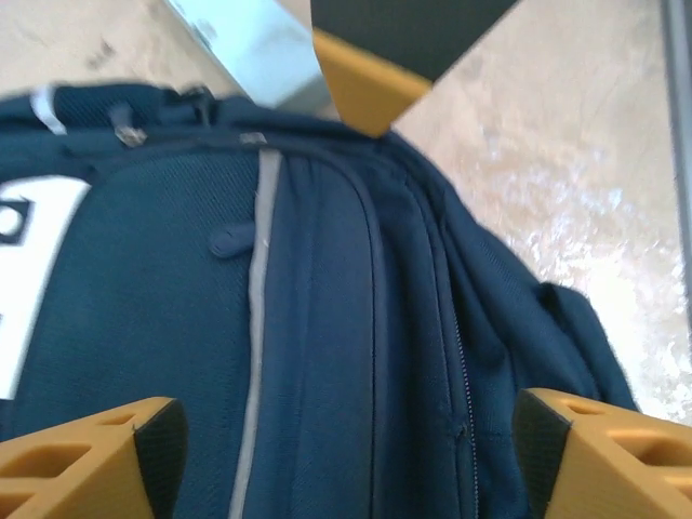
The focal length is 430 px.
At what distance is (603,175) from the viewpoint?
0.252m

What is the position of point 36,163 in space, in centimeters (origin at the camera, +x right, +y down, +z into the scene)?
(-16.7, -5.2, 22.9)

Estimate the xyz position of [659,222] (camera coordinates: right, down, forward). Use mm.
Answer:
(179, -21, 236)

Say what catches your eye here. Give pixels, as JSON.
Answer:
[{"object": "closed zip", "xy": [463, 400]}]

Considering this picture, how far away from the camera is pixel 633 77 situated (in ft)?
0.903

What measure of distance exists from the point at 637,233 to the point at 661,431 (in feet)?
0.675

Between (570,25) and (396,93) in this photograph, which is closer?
(396,93)

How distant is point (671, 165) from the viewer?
248 millimetres

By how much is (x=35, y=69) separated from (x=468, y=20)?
1.395ft

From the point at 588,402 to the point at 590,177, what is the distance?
21.3cm

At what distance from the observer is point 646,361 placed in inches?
8.30

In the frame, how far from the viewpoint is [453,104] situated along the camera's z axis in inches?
11.27

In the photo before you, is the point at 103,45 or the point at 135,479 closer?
the point at 135,479

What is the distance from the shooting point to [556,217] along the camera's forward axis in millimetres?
246

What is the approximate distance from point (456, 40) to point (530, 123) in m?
0.212

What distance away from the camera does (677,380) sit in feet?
0.675

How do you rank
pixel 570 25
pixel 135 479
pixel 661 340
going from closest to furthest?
pixel 135 479 < pixel 661 340 < pixel 570 25

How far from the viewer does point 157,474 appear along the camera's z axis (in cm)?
8.3
